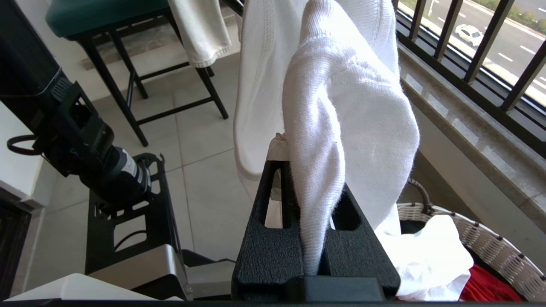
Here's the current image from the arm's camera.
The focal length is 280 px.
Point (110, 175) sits 49.4 centimeters from the camera.
